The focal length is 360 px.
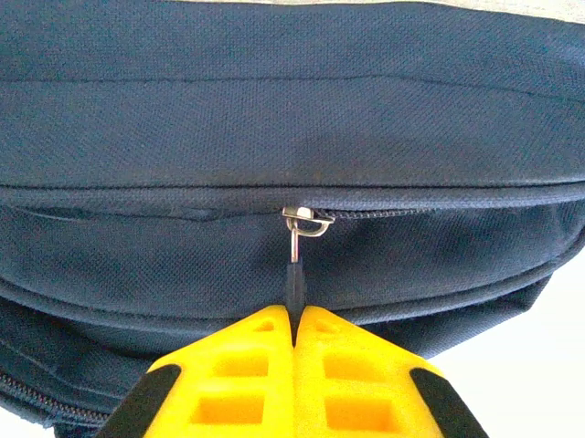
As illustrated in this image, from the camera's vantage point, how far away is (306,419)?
5.1 cm

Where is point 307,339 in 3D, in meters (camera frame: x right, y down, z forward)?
(0.003, 0.025, 0.074)

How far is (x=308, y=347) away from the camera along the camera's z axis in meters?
0.071

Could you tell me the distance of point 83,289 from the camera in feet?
0.413

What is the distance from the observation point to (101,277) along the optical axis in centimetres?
12.5

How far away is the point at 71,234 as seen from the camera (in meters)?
0.126

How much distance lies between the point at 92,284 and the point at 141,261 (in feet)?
0.063

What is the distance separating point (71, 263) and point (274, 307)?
8.2 cm

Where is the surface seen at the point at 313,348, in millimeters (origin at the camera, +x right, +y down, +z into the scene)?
(4, 26, 70)

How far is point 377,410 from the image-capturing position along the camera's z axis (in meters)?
0.059

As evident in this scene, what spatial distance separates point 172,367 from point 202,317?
0.214 feet

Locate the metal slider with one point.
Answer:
[306, 220]

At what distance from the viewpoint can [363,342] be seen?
0.239 feet

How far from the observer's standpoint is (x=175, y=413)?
5.2 centimetres
